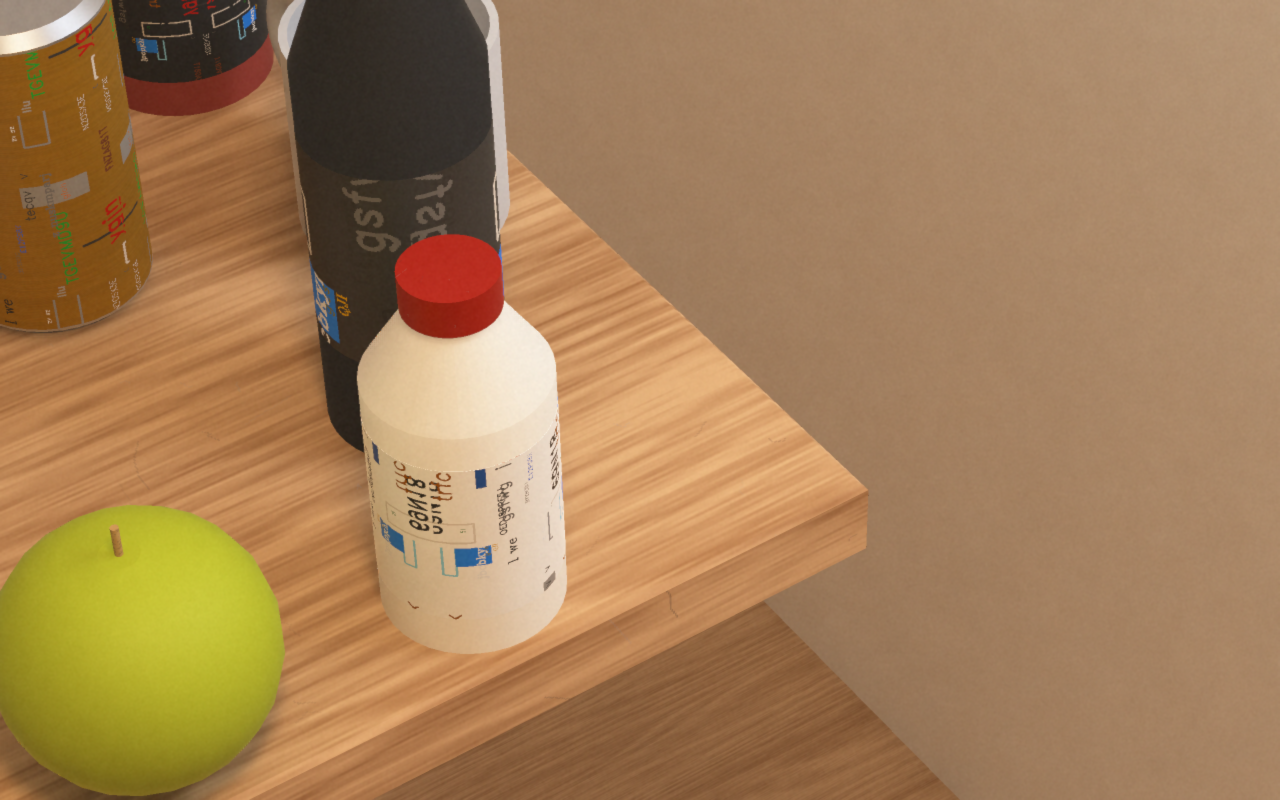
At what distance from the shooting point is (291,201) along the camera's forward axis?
3.642ft

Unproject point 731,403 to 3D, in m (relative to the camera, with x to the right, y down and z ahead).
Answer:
(0.030, 0.001, 1.028)

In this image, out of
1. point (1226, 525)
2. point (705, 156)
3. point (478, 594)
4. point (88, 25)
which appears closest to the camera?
point (478, 594)

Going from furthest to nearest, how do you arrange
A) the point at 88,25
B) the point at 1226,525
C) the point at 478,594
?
the point at 1226,525
the point at 88,25
the point at 478,594

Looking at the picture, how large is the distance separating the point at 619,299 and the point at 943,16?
16.28 inches

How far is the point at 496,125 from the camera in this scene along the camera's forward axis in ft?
3.504

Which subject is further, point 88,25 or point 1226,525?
point 1226,525

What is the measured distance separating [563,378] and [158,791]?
0.220 meters

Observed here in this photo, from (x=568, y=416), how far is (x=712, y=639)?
2.668 feet

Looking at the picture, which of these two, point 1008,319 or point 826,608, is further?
point 826,608

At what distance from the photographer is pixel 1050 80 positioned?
137.6 centimetres

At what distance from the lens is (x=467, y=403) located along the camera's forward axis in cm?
88.7

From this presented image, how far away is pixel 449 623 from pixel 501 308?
0.352ft

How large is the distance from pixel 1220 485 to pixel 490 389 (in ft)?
1.917

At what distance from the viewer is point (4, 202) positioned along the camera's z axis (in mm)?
1018

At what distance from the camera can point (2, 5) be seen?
991 millimetres

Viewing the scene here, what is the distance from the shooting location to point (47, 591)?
86.9 centimetres

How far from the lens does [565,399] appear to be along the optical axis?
3.382 feet

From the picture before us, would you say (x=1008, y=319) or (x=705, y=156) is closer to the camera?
(x=1008, y=319)

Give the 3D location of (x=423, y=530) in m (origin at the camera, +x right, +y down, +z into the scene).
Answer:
(-0.063, 0.038, 0.915)

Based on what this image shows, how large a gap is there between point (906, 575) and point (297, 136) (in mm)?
792

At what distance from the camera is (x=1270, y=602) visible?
1.392 m

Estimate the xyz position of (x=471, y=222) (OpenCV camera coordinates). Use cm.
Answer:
(-5.1, -5.4, 95.7)
